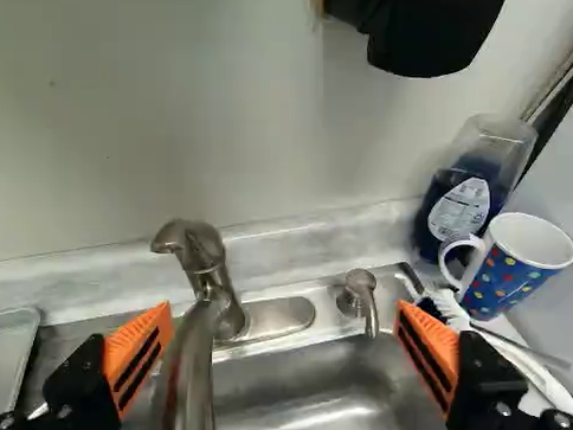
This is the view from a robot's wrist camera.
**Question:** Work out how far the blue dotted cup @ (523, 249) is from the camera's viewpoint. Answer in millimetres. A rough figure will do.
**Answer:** Roughly 322mm.

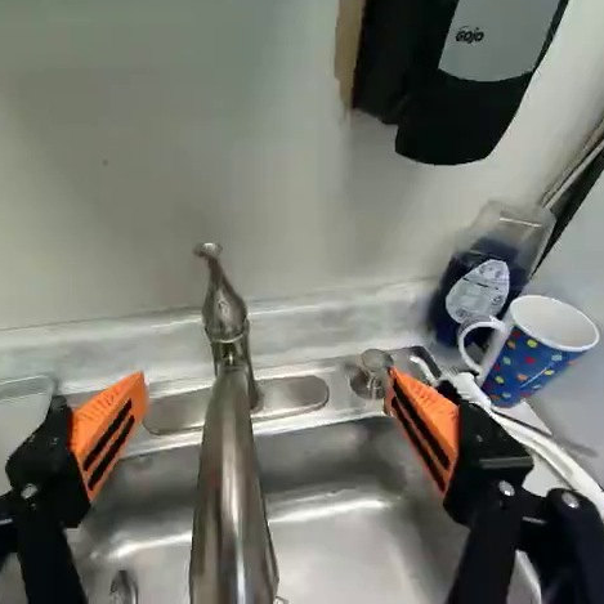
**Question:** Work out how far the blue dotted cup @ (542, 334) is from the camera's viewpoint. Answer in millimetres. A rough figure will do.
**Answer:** Roughly 347mm.

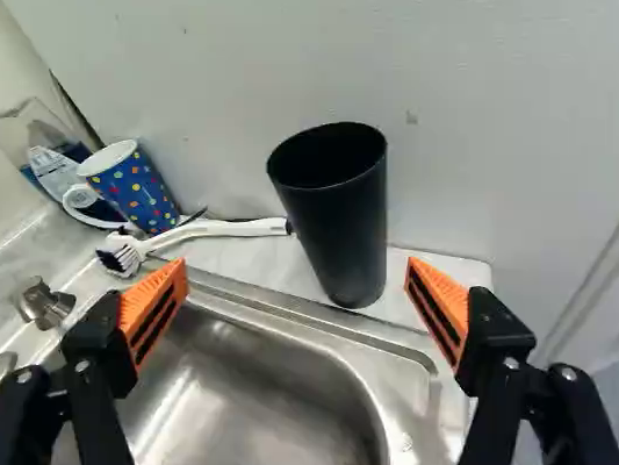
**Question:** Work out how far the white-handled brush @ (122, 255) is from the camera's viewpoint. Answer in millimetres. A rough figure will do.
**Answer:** Roughly 384mm.

